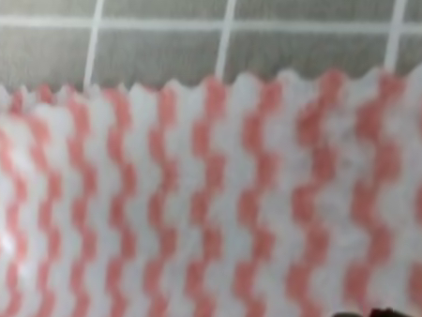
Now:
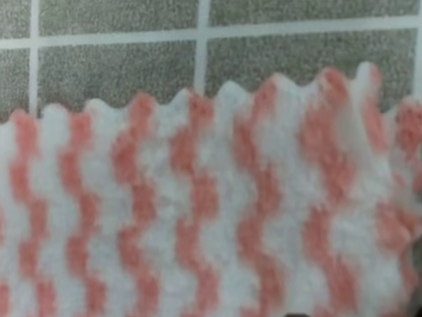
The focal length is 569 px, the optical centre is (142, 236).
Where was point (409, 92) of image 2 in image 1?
out of view
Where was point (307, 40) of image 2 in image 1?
out of view
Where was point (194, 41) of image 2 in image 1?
[387, 34]
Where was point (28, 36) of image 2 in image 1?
[222, 18]
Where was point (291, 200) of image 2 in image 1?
out of view
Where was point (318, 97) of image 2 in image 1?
out of view
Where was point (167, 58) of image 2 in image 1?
[358, 46]
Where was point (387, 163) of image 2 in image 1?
out of view
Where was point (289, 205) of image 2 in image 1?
out of view
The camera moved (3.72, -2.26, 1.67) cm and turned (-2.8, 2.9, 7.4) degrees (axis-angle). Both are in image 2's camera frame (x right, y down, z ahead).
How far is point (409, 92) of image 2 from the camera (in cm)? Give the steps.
In image 1: out of view, so can't triangulate
Depth by eye ≈ 11.9 cm
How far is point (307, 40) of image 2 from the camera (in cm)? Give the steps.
In image 1: out of view, so can't triangulate
Depth by eye ≈ 12.7 cm
